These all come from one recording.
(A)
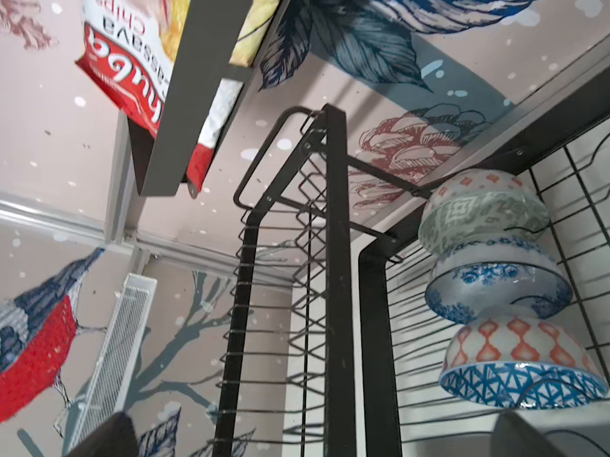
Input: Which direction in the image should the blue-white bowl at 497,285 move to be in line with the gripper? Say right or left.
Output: left
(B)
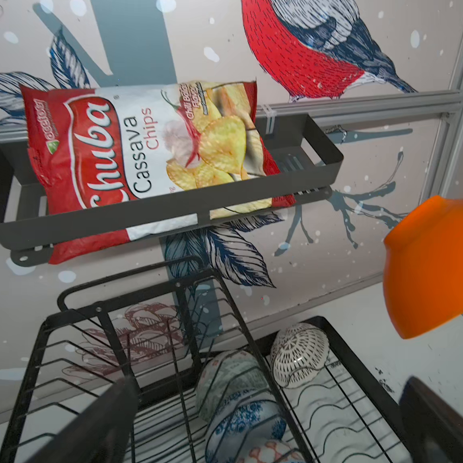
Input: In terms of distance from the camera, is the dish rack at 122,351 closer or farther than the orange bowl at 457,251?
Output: farther
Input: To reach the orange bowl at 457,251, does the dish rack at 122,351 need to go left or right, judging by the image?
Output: right
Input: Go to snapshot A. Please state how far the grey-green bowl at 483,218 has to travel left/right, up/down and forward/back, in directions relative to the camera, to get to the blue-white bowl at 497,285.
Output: right by 2.5 cm, down by 6.0 cm, forward by 2.6 cm
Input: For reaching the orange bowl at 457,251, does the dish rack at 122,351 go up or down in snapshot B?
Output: up
